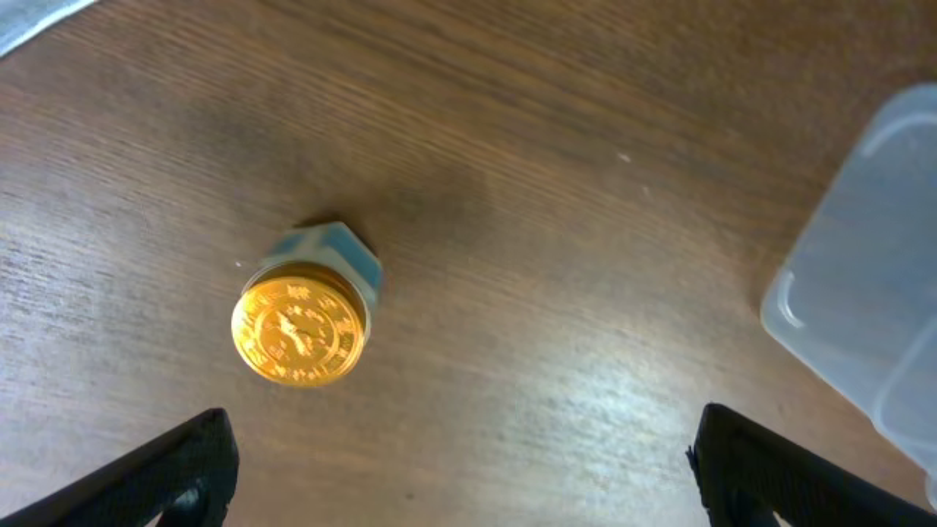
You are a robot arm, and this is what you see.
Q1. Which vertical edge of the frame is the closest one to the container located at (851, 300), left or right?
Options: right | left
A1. right

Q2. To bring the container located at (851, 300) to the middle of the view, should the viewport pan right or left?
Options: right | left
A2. right

